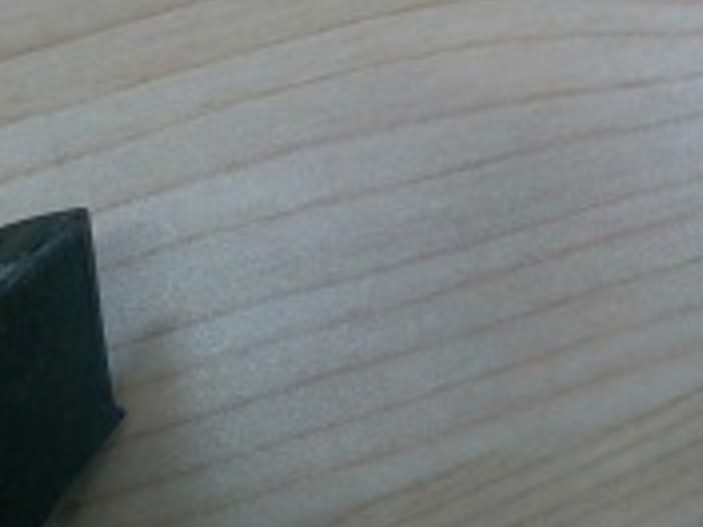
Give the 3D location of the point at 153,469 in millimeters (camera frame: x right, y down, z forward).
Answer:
(-21, 23, 99)

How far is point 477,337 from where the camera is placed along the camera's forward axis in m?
0.101

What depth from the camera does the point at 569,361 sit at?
0.100m

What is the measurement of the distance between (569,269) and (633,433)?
0.068 feet

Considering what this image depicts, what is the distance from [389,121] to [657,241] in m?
0.037

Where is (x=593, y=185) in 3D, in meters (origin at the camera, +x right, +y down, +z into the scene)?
(0.031, -0.010, 0.107)

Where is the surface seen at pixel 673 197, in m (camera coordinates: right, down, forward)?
(0.041, -0.008, 0.106)

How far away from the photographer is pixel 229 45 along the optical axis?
11.9cm

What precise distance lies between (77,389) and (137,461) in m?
0.019

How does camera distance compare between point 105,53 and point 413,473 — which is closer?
point 413,473

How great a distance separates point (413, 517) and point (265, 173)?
0.046 m

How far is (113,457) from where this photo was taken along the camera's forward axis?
0.327 feet

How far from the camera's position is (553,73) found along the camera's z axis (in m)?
0.114

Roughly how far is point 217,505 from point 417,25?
6.7 cm

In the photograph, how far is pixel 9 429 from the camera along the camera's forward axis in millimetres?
74

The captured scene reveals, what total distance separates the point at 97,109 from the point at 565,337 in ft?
0.220

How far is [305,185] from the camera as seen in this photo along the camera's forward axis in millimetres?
110

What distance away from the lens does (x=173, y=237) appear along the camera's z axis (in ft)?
0.357

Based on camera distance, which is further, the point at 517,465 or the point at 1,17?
the point at 1,17

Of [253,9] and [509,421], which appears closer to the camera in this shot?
[509,421]

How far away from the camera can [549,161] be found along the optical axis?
0.109m
